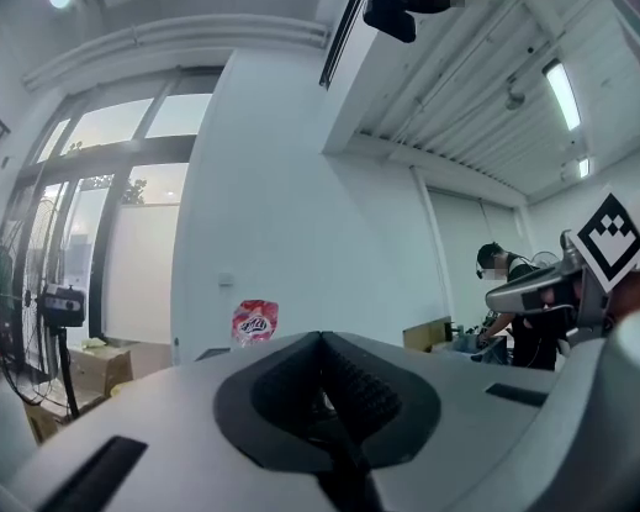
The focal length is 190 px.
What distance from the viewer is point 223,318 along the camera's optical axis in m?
1.154

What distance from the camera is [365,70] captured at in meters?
0.873

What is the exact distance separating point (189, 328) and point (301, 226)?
1105mm

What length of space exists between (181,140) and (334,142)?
1.658 metres

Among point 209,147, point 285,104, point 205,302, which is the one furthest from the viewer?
point 285,104

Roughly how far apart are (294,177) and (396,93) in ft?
4.118

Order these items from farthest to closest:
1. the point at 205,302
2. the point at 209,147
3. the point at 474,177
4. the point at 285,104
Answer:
1. the point at 474,177
2. the point at 285,104
3. the point at 209,147
4. the point at 205,302

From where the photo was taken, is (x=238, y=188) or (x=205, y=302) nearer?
(x=205, y=302)

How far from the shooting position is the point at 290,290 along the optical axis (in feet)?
4.335

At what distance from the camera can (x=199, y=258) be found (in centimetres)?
117.4

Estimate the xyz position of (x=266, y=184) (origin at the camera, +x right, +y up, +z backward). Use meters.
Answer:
(-0.436, 0.586, -1.422)

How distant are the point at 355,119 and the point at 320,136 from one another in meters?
0.496

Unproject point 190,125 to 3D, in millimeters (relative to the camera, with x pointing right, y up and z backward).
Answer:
(-1554, 1544, -1630)

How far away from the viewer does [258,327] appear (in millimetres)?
776

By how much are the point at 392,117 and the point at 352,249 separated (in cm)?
146.3

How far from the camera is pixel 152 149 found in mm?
1388

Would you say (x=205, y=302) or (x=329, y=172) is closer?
(x=205, y=302)

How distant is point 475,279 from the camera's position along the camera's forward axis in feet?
7.091

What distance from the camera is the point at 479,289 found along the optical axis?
7.045 ft

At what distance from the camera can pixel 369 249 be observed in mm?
1574

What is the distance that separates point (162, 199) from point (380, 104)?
7.677ft

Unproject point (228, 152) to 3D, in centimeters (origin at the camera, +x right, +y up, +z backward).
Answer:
(-80.1, 90.0, -137.9)

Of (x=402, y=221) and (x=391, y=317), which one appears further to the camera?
(x=402, y=221)
